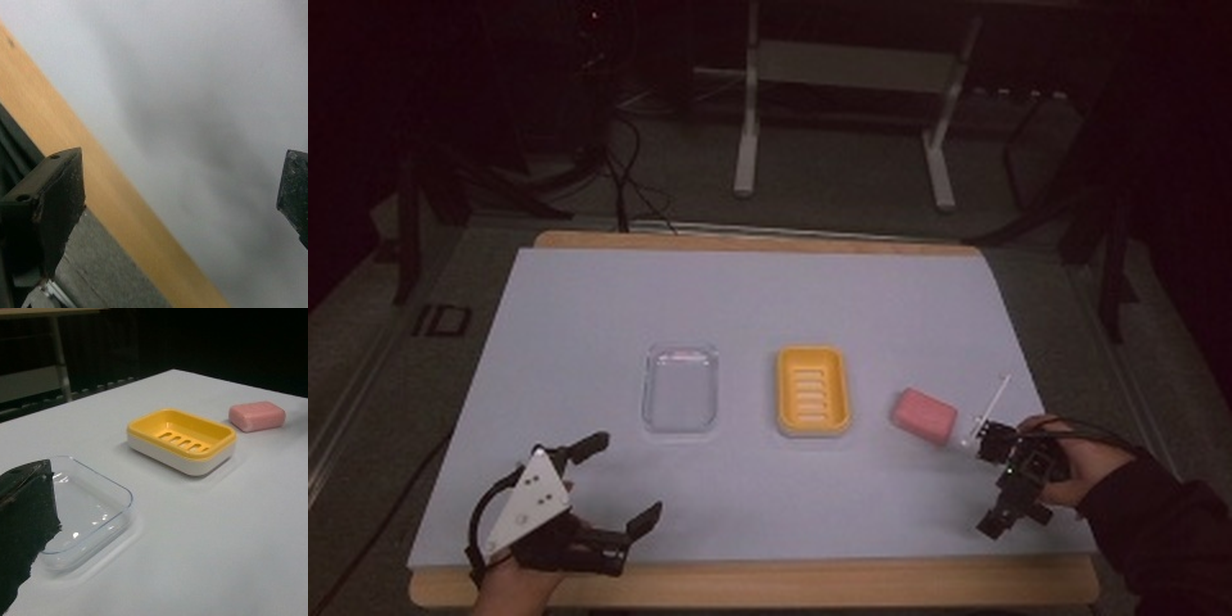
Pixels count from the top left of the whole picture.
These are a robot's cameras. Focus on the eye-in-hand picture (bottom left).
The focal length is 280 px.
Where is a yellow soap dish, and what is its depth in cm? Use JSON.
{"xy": [182, 439], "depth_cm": 39.3}
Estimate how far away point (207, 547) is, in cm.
24.5
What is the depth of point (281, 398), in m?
0.571
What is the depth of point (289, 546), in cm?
24.6
